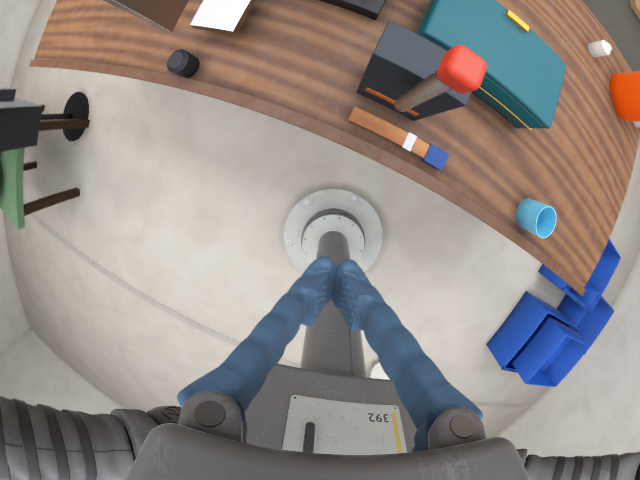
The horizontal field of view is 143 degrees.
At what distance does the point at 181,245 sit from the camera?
1.49 metres

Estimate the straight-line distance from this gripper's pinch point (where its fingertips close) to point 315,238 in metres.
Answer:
1.10

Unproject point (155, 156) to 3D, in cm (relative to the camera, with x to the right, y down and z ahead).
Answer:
(-101.0, -51.3, 129.1)

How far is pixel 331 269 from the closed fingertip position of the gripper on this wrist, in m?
0.02

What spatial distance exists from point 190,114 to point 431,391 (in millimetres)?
1570

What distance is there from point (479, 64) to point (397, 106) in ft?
0.64

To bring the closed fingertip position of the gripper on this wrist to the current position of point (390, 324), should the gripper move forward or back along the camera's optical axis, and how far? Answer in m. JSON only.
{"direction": "back", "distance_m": 0.061}

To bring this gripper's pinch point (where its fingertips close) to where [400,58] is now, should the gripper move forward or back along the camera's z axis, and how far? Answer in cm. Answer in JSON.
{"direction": "forward", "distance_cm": 7.9}

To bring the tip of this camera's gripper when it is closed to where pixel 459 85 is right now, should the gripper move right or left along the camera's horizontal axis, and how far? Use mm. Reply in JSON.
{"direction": "right", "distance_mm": 97}

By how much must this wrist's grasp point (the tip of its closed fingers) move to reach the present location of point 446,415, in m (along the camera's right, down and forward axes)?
(0.031, 0.030, -0.113)

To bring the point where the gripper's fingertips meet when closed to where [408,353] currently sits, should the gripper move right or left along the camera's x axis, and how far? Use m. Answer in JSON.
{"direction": "right", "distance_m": 0.028}

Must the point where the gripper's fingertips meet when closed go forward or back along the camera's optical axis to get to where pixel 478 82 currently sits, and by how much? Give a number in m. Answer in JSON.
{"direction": "back", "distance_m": 0.036}

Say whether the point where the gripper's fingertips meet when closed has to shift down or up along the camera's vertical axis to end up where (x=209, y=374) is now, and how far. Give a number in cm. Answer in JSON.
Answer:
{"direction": "down", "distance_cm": 1.9}

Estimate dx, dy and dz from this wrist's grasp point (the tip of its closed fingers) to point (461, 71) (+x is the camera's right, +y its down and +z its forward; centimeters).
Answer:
(9.3, -14.8, -3.8)

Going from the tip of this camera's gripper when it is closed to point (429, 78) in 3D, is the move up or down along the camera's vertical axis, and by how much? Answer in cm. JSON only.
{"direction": "up", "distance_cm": 17.7}

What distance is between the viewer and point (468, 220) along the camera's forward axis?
1.34 m

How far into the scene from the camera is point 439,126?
1.611 ft

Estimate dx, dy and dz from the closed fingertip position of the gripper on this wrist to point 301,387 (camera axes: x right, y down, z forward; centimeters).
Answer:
(-3.9, 21.1, 18.9)

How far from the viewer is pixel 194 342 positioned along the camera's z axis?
1.78 meters
